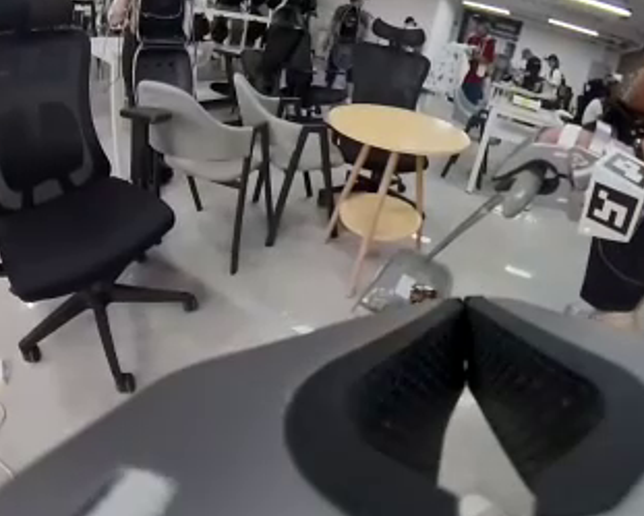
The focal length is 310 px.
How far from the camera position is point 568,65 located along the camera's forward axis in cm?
298.8

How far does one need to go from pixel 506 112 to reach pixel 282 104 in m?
1.536

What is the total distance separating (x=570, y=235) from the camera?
5.964 ft

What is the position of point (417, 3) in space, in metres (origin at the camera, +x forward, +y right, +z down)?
(3.712, 1.205, -3.981)

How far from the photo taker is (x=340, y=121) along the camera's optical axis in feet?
3.615

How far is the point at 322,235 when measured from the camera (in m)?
1.737

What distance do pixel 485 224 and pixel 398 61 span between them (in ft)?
4.083

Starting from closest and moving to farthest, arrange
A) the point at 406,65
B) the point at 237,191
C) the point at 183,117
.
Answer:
the point at 183,117
the point at 406,65
the point at 237,191

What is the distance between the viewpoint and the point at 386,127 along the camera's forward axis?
1.105 m

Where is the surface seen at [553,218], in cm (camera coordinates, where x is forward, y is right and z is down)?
(200.1, 177.8, -20.9)

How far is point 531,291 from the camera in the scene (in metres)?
1.408

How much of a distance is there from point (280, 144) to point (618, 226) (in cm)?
129.3

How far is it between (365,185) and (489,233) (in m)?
0.868

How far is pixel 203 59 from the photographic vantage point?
2.011 metres

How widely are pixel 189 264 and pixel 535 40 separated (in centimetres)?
512.8

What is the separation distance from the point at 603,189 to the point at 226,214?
178.4 centimetres

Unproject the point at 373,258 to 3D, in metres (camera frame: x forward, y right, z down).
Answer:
(1.608, 0.252, 0.005)

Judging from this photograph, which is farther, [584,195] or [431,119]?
[431,119]

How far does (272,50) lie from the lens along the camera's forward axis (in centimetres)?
205.5

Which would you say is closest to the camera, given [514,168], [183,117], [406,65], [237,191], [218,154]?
[514,168]

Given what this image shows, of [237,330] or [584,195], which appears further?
[237,330]

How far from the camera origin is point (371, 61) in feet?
5.388

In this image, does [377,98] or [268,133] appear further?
[377,98]
